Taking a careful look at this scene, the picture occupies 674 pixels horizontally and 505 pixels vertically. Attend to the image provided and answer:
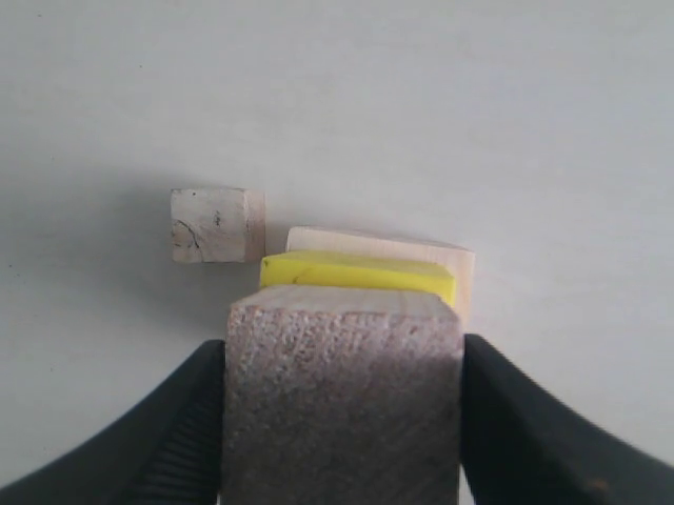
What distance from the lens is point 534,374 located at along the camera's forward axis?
0.286m

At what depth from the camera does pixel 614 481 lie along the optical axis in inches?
2.46

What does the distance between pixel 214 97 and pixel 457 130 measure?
0.480ft

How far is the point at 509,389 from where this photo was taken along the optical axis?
88 millimetres

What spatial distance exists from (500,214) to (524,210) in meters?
0.013

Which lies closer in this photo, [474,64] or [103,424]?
[474,64]

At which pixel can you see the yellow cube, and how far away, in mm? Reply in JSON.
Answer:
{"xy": [358, 273], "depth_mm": 159}

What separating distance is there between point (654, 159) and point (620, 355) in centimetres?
10.5

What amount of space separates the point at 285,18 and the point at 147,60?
9.0cm

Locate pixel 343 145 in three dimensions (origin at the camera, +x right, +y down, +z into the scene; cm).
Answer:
(0.5, -5.0, 30.4)

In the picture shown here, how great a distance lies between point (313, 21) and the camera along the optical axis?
30.7 centimetres

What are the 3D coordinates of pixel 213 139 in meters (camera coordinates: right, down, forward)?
(-0.074, -0.056, 0.316)

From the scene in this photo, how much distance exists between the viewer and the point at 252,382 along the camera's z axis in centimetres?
10.3

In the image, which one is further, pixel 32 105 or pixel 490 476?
pixel 32 105

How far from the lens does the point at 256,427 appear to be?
103 millimetres

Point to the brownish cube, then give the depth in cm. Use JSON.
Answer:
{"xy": [343, 394], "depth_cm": 10.1}

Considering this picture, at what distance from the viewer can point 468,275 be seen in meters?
0.215

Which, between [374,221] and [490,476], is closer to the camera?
[490,476]

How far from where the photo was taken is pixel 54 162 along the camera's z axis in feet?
1.090
